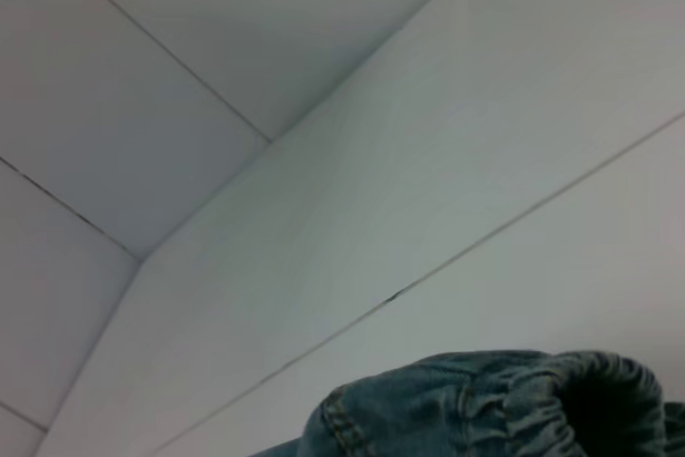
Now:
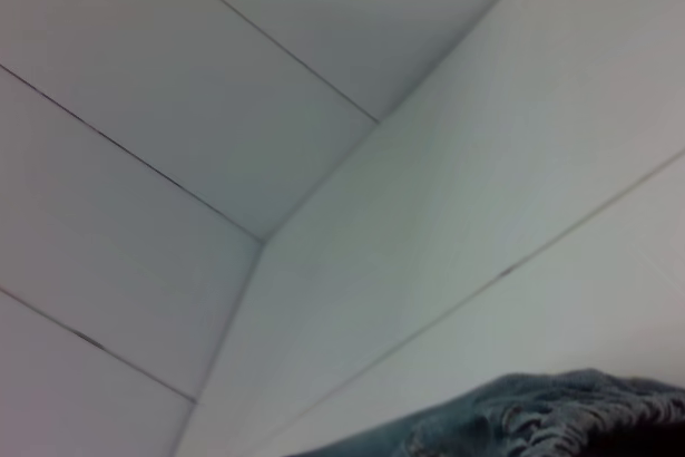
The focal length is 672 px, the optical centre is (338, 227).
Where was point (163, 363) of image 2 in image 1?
[12, 388]
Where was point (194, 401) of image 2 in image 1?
[45, 430]
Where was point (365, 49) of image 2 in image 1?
[263, 65]
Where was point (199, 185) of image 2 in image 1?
[73, 194]
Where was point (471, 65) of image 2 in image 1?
[368, 90]
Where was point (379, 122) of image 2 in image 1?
[272, 142]
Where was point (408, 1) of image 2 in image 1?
[309, 21]
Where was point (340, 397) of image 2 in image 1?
[203, 431]
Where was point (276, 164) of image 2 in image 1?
[161, 177]
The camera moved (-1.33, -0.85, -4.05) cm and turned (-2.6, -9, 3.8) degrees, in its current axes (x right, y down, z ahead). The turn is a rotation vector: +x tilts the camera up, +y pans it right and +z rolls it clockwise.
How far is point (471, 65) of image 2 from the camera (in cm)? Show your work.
Match in image 1: (368, 90)
Lens distortion: small
Without the rotation = (368, 90) rotated by (2.6, 9, -3.8) degrees = (466, 50)
Parallax in y = 50 - 65 = -15 px
Pixels from centre = 50 - 227 = -177 px
Depth = (focal length · move down - pixels from centre · move ahead) / parallax = (672 · (-0.85) - (-177) · (-4.05)) / (-15) = (-571.2 - 716.85) / (-15) = -1288.05 / (-15) = 85.9 cm
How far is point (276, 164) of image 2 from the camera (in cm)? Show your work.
Match in image 1: (161, 177)
Lens distortion: small
Without the rotation = (161, 177) rotated by (2.6, 9, -3.8) degrees = (266, 156)
Parallax in x = 266 - 276 = -10 px
Pixels from centre = 266 - 338 = -72 px
Depth = (focal length · move right - pixels from centre · move ahead) / parallax = (672 · (-1.33) - (-72) · (-4.05)) / (-10) = (-893.76 - 291.6) / (-10) = -1185.36 / (-10) = 118.5 cm
